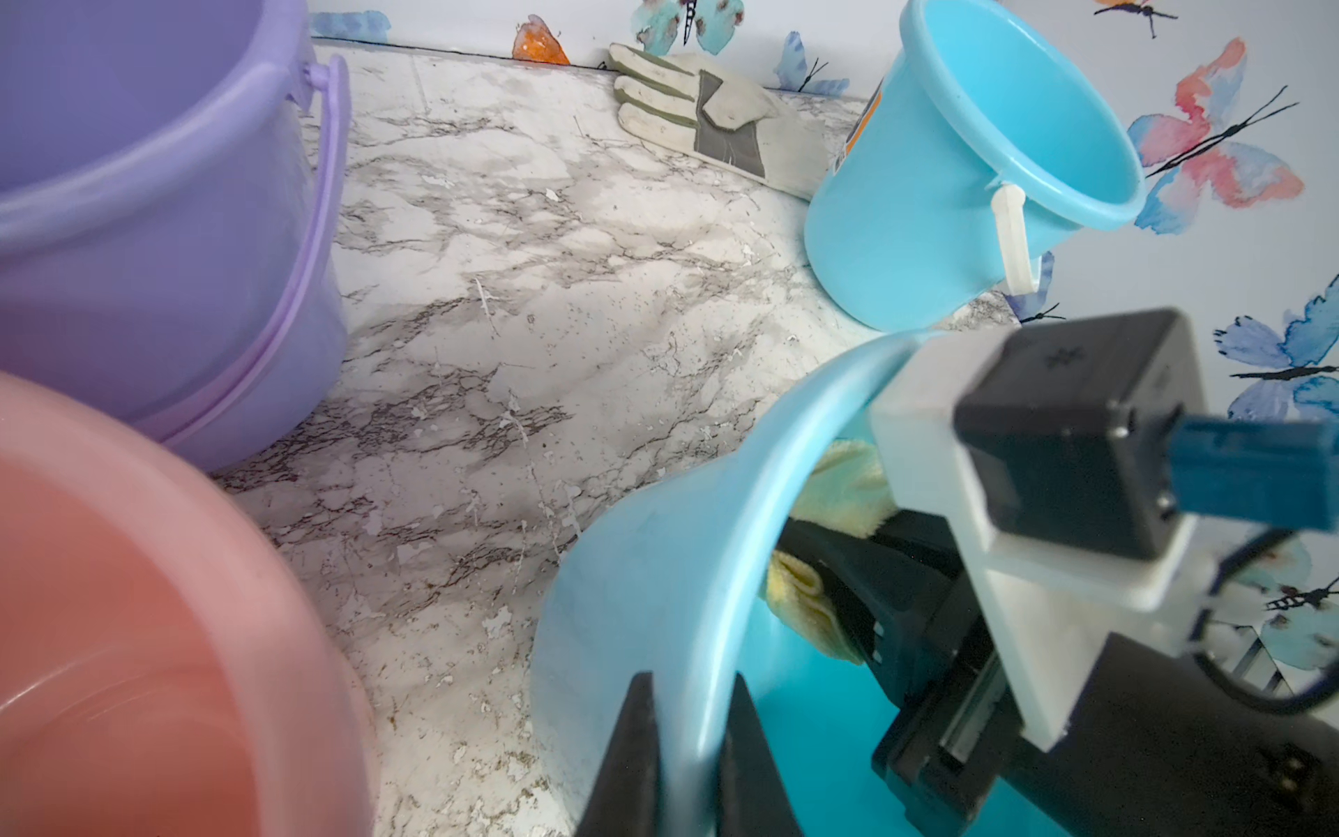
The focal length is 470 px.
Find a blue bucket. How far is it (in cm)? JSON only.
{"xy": [987, 134], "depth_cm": 27.9}
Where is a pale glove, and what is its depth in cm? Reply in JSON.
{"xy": [694, 109], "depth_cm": 48.7}
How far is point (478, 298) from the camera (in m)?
0.328
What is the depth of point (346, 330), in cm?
27.3
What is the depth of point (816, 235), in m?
0.439
